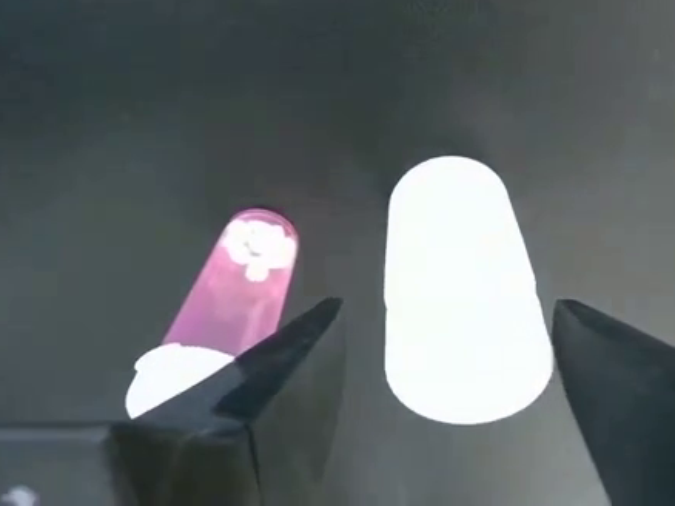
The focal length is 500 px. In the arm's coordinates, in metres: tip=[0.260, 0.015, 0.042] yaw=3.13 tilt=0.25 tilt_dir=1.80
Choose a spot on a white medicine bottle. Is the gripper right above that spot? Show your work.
White medicine bottle: at (460, 306)
Spot straight below the gripper: (452, 319)
Gap right in the image ≈ -0.001 m
Gap up in the image ≈ 0.015 m
Image right, in the arm's axes = (cos(yaw), sin(yaw)) = (cos(3.13), sin(3.13)) = (-1.000, 0.012)
Image up, in the arm's axes = (-sin(yaw), cos(yaw)) = (-0.012, -1.000)
Move = gap right · image right + gap up · image up = -0.001 · (-1.000, 0.012) + 0.015 · (-0.012, -1.000) = (0.001, -0.015) m
New position = tip + move = (0.260, 0.015) + (0.001, -0.015) = (0.261, 0.000) m
Length of the move = √(0.001² + (-0.015)²) = 0.015 m
Lined up (within 0.02 m)? 0.015 < 0.02, so yes
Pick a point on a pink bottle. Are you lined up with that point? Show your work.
Pink bottle: at (231, 298)
Spot straight below the gripper: (452, 319)
Gap right in the image ≈ -0.052 m
Gap up in the image ≈ -0.003 m
Image right, in the arm's axes = (cos(yaw), sin(yaw)) = (cos(3.13), sin(3.13)) = (-1.000, 0.012)
Image up, in the arm's axes = (-sin(yaw), cos(yaw)) = (-0.012, -1.000)
Move = gap right · image right + gap up · image up = -0.052 · (-1.000, 0.012) + (-0.003) · (-0.012, -1.000) = (0.052, 0.002) m
New position = tip + move = (0.260, 0.015) + (0.052, 0.002) = (0.312, 0.017) m
Length of the move = √(0.052² + 0.002²) = 0.052 m
Lined up (within 0.02 m)? 0.052 ≥ 0.02, so no
